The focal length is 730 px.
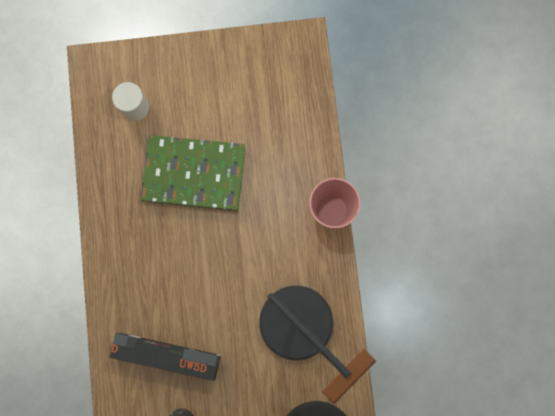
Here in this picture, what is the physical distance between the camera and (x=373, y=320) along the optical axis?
2.21 meters

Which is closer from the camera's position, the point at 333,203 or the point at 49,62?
the point at 333,203

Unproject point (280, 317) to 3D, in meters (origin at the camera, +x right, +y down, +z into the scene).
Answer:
(0.006, 0.204, 1.363)

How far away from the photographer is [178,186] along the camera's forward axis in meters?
1.40

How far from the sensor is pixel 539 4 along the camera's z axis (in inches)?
92.42

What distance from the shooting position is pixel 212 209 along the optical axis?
4.636ft

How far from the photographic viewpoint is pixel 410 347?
86.50 inches

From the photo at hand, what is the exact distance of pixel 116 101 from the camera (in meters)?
1.37

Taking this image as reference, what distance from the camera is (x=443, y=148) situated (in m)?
2.28

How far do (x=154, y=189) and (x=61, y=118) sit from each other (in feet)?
3.46

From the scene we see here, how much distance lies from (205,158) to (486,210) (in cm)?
115.7

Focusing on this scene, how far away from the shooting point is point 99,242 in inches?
55.39

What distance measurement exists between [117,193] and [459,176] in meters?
1.22

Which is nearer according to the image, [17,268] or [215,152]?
[215,152]

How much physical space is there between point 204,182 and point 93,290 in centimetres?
29.5

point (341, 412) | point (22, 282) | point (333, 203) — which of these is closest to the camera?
point (341, 412)

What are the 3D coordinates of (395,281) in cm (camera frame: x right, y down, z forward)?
(35.7, 22.2, 222.6)
